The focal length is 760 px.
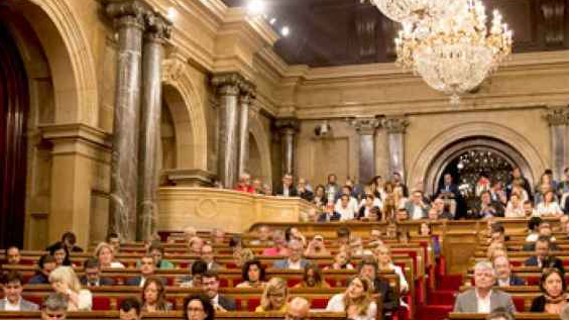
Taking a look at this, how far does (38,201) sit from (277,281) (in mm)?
6561

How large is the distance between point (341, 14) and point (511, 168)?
18.1 ft

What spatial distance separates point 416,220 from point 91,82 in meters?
5.23

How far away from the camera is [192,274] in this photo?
6462 millimetres

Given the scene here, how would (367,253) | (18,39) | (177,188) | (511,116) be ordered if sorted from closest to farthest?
1. (367,253)
2. (18,39)
3. (177,188)
4. (511,116)

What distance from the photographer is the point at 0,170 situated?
415 inches

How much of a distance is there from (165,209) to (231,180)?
2584 mm

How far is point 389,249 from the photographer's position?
8241mm

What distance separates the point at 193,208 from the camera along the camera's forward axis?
12.5 metres

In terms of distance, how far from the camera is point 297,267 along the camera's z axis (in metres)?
7.33

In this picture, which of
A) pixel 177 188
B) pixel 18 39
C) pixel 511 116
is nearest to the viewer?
pixel 18 39

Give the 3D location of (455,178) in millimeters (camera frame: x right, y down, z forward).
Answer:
(4109, 440, 18253)

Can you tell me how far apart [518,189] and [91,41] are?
7.14 metres

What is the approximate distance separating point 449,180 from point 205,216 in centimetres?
475

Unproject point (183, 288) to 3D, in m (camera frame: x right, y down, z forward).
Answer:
(-0.82, 1.04, 6.16)

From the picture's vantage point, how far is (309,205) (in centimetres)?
1439

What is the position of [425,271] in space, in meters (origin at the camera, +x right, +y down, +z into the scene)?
(1.59, 1.26, 8.54)

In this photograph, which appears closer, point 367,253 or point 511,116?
point 367,253

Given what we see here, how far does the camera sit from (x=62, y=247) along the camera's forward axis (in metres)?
7.28

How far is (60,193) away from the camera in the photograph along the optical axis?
34.5 ft

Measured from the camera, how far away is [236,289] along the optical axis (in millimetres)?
6021

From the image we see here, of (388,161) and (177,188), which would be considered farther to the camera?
(388,161)

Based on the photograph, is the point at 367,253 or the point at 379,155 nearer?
the point at 367,253
